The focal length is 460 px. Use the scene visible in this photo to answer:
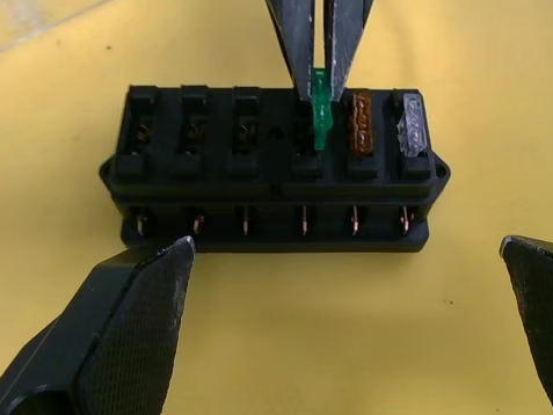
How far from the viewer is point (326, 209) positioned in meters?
0.13

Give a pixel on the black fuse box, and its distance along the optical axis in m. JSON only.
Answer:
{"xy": [270, 176], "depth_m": 0.122}

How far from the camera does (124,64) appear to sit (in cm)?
18.6

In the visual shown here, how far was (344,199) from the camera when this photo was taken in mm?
124

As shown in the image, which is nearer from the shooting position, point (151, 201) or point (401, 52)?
point (151, 201)

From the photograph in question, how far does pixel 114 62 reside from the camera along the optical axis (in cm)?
18.7

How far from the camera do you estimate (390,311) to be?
13.5 centimetres

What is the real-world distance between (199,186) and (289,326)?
0.05 meters

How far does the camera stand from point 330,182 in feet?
0.40

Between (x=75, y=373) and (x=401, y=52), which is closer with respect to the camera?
(x=75, y=373)

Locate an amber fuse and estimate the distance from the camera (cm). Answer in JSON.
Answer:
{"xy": [359, 123], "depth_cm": 12.3}

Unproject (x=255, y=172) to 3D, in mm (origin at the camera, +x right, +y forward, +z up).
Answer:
(-5, 120, 9)

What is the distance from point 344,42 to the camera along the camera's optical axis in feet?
0.37

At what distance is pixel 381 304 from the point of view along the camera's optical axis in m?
0.14

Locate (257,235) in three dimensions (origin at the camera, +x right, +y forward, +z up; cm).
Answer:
(-0.5, 13.5, -0.8)

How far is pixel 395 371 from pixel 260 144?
7.5 centimetres

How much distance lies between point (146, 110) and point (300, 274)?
67 mm

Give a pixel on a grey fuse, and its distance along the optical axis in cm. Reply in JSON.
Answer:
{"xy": [413, 123], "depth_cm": 12.5}

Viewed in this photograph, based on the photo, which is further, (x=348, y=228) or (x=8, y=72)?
(x=8, y=72)

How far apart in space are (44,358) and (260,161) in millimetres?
75
